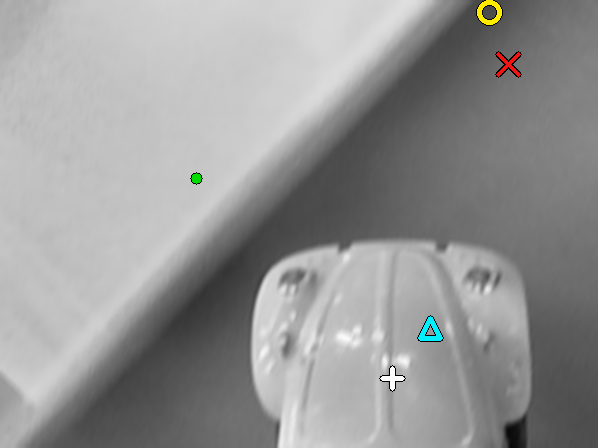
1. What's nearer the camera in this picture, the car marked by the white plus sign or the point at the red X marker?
the car marked by the white plus sign
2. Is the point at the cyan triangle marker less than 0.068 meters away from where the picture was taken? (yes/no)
no
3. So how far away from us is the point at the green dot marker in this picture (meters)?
0.332 meters
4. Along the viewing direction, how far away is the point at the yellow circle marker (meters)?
0.297 meters
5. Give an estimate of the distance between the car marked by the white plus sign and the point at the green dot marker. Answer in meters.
0.201 meters
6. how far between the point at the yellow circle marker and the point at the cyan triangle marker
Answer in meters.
0.184 meters
